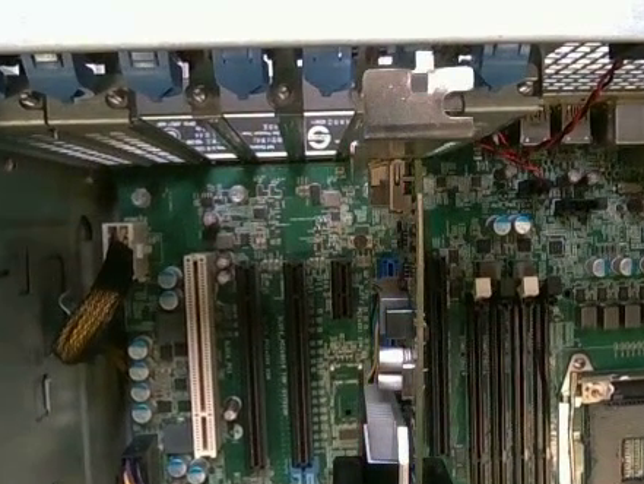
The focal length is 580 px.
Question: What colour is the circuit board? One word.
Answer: Green

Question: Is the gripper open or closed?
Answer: The gripper can't be clearly seen, so there's no telling whether it is open or closed.

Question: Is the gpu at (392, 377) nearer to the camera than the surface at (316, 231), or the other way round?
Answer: The gpu at (392, 377)

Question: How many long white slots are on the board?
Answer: There is one long white slot.

